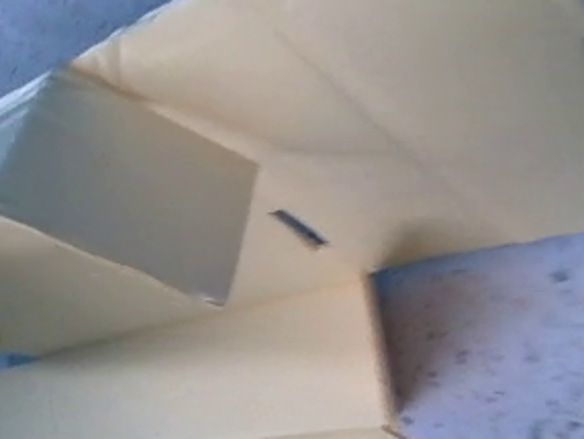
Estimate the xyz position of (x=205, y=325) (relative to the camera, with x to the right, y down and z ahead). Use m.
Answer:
(-0.027, 0.033, 0.250)

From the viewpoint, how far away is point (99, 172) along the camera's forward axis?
0.141 meters

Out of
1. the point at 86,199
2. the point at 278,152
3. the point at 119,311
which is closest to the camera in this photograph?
the point at 86,199

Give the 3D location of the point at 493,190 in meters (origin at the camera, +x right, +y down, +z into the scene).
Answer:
(0.042, -0.006, 0.169)

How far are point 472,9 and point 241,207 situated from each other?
0.058 metres

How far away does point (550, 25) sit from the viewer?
4.84 inches

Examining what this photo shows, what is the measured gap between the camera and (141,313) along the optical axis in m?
0.248

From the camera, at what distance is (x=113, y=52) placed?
0.142 meters

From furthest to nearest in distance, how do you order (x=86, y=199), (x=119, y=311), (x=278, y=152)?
(x=119, y=311) → (x=278, y=152) → (x=86, y=199)

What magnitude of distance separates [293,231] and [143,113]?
0.190 ft

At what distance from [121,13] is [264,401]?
173mm

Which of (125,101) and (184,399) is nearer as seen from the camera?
(125,101)

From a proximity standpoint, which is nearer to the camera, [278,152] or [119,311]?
[278,152]

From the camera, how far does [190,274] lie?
14.5cm

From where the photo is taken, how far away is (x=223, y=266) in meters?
0.148

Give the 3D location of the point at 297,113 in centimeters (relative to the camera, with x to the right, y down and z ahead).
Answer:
(0.1, -2.0, 14.9)

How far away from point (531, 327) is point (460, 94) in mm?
72

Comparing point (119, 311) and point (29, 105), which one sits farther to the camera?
point (119, 311)

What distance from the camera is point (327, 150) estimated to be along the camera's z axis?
6.31 inches

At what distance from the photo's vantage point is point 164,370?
26.2cm

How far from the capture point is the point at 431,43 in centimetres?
12.9

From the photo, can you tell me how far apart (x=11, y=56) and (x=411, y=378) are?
0.266 meters
